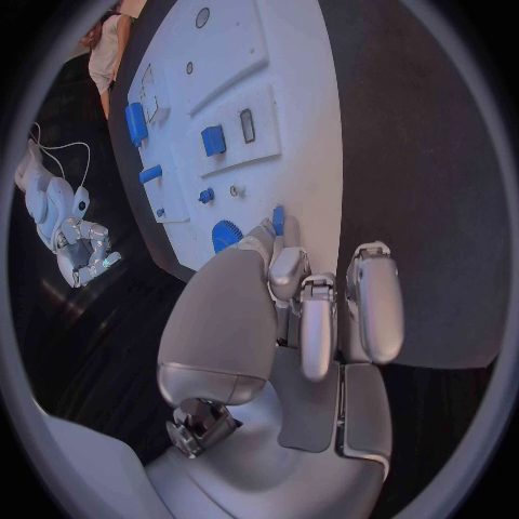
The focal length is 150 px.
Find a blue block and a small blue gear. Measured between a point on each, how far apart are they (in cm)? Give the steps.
Blue block: at (213, 140), depth ~ 12.0 cm
Small blue gear: at (226, 233), depth ~ 19.0 cm
Offset across the image ~ 6.4 cm
Depth offset = 19.0 - 12.0 = 7.0 cm
Straight-line distance = sqrt(offset across the image**2 + depth offset**2) = sqrt(6.4**2 + 7.0**2) = 9.5 cm
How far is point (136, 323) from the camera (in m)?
0.726
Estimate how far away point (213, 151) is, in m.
0.125
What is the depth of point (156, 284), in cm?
95.6
